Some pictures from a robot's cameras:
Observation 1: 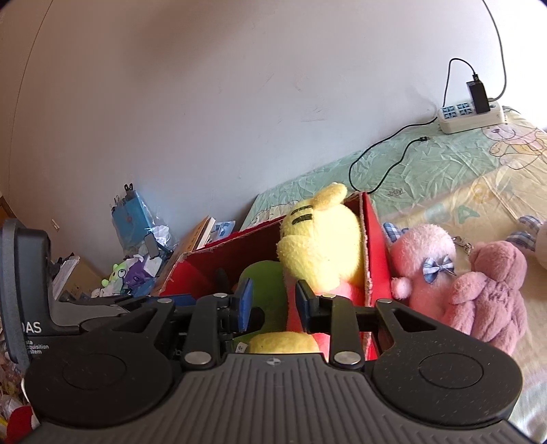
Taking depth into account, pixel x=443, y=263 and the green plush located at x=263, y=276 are 187mm apart.
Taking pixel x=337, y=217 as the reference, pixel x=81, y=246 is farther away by 1086mm.
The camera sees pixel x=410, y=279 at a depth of 231mm.
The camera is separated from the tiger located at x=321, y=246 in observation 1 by 179mm.
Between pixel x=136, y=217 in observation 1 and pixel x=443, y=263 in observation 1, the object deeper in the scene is pixel x=136, y=217 in observation 1.
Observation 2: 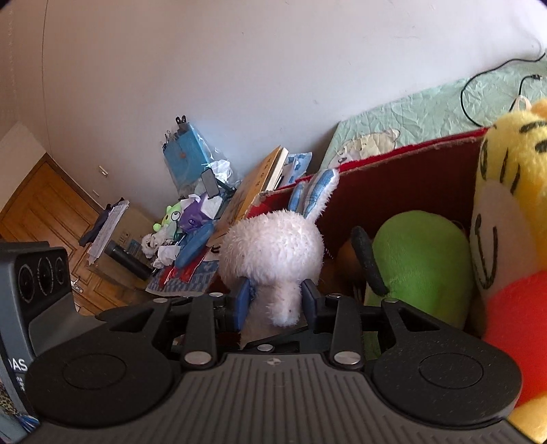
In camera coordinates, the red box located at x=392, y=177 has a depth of 182mm.
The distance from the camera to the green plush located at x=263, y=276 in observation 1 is 256mm.
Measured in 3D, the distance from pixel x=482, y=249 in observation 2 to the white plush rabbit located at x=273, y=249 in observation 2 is 110mm.
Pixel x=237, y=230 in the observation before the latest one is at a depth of 879mm.
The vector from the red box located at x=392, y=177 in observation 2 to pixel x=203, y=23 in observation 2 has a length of 628mm.
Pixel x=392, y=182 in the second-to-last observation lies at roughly 451mm from the camera.
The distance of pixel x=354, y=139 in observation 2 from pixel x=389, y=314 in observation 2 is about 481mm.
